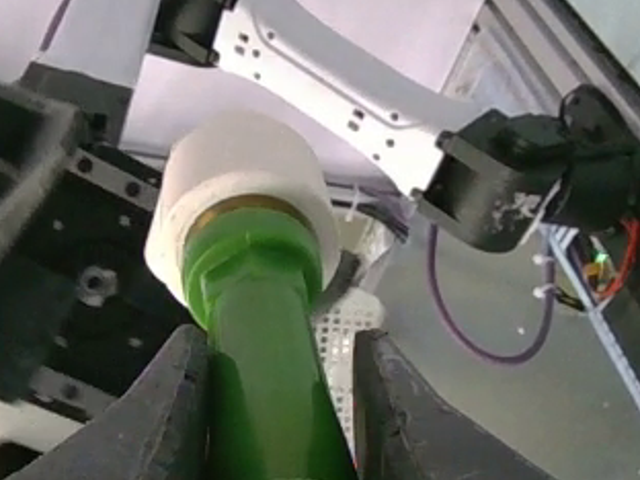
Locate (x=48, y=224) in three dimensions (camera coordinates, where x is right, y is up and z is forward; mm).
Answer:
(-101, 6, 323)

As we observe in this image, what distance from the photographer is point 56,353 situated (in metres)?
0.324

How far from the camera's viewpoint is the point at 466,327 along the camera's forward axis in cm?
83.0

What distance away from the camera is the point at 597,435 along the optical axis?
2.085 ft

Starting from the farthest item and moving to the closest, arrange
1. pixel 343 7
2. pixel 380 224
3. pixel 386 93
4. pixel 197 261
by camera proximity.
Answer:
pixel 380 224
pixel 343 7
pixel 386 93
pixel 197 261

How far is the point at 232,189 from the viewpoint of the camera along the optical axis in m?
0.174

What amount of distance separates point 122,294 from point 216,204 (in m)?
0.168

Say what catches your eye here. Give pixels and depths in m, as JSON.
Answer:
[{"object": "white fitting", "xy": [251, 156], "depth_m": 0.179}, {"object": "green stem", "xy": [271, 331], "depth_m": 0.142}]

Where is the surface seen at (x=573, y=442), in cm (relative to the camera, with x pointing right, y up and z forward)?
(18.7, -14.9, 66.1)

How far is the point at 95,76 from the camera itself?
47.4cm

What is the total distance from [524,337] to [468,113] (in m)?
0.235

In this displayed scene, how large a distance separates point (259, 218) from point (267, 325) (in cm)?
3.0

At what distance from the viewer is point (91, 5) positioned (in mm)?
548

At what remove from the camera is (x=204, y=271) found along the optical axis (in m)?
0.166

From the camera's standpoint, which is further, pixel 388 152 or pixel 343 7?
pixel 343 7

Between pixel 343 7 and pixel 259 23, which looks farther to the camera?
pixel 343 7

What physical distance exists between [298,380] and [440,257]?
77.4 cm

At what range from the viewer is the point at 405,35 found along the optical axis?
2.925ft
